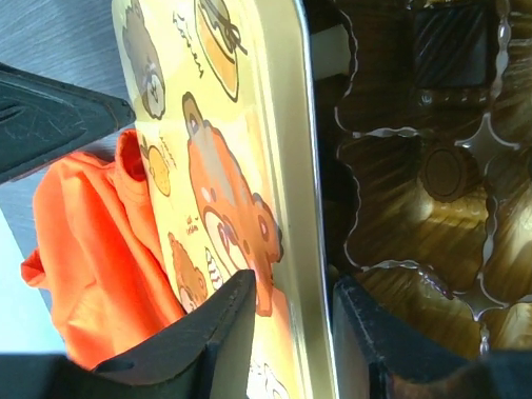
> Need the left-right offset of the orange cloth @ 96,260 wrt the fingertips. Use m. Count left as positive.
0.135
> how much left or right till im lined up with the gold tin @ 211,25
Use m. Use signs: + is left.
0.022
> How far in front of the tool tip does the gold tin @ 211,25 sit along the gripper's axis, ignoring sideways offset, in m?
0.044
